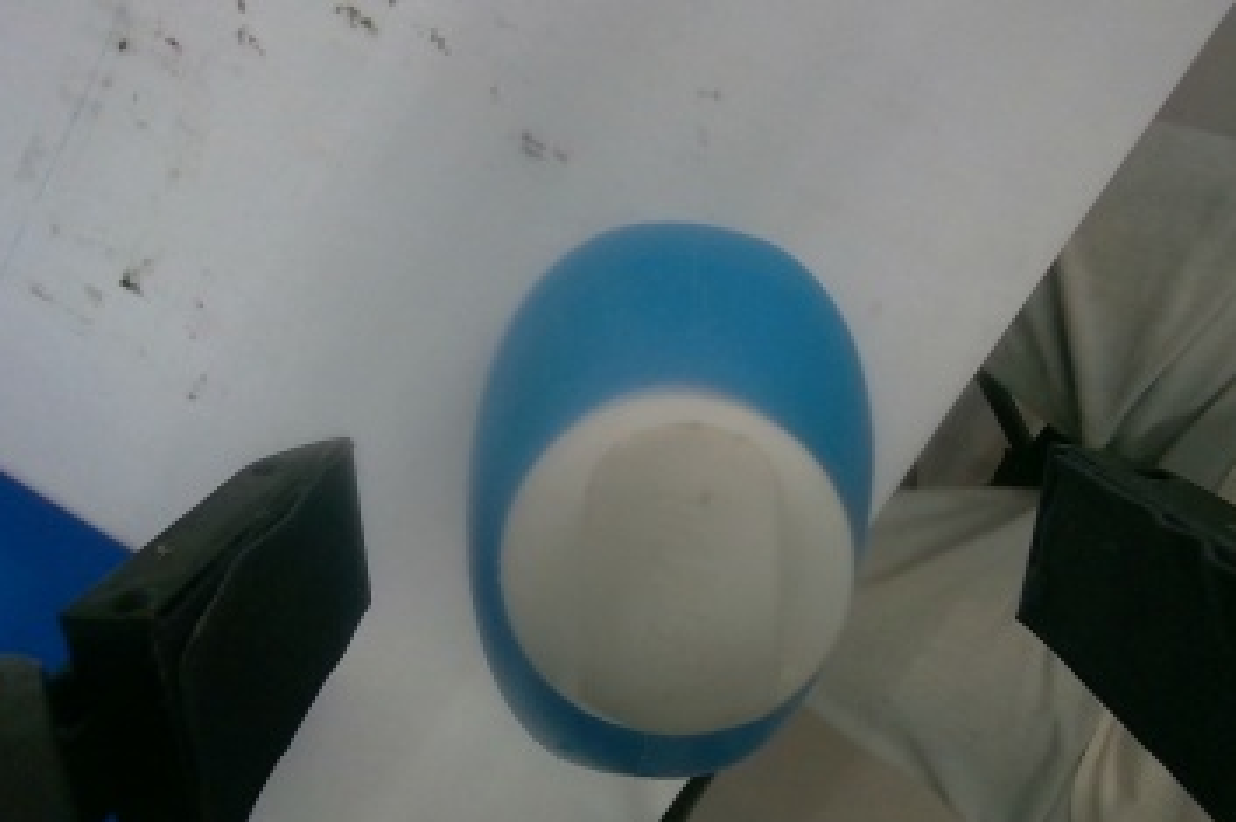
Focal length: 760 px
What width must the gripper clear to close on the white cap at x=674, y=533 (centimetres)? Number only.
3

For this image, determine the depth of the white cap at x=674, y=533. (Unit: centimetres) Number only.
7

